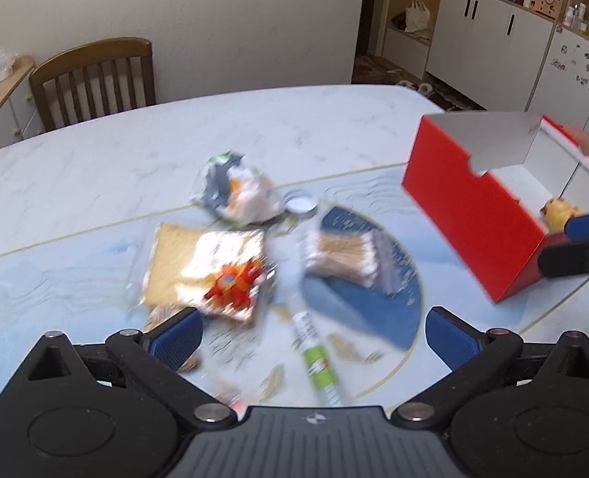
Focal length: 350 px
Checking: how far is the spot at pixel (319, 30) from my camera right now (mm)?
That's 1201 millimeters.

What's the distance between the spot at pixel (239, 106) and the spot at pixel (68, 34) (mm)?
It's about 841 millimeters.

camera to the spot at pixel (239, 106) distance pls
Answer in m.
Estimated at 0.58 meters.

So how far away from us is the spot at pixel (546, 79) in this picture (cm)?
Looks like 146 centimeters.

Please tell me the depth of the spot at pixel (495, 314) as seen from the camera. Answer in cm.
Its depth is about 31 centimeters.

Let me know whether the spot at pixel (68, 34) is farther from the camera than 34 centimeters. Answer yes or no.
yes

